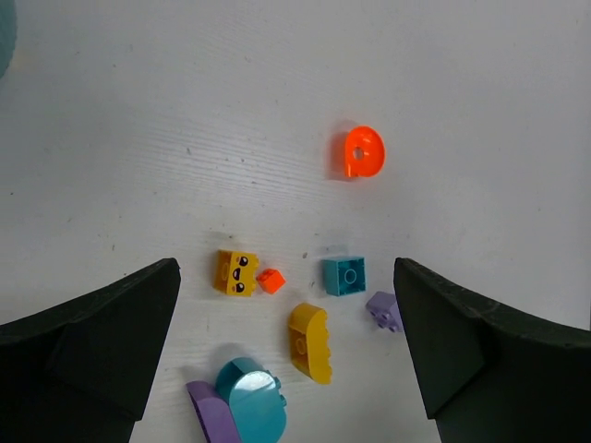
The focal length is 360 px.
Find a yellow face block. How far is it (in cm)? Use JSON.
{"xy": [236, 267], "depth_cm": 25.9}
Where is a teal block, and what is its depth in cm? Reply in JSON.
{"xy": [343, 272], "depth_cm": 31.8}
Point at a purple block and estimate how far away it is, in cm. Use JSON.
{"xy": [214, 414], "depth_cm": 24.9}
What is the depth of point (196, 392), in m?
0.258
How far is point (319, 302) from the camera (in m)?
0.329
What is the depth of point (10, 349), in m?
0.065
